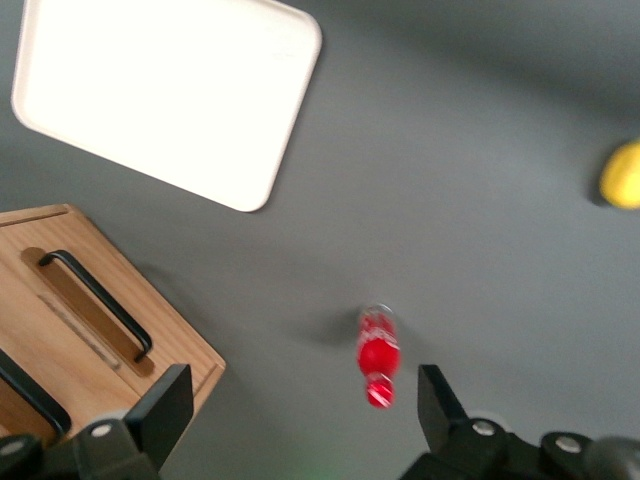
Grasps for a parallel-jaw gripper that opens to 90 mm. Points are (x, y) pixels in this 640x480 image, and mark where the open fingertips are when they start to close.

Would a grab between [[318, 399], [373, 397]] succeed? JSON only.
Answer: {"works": false, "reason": "finger_hits_object"}

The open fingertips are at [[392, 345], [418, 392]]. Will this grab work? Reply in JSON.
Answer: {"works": false, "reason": "misses"}

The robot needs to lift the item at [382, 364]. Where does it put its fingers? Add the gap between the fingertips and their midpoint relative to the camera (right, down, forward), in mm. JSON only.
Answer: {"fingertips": [[351, 362], [408, 391]], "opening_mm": 72, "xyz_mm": [61, 151, 425]}

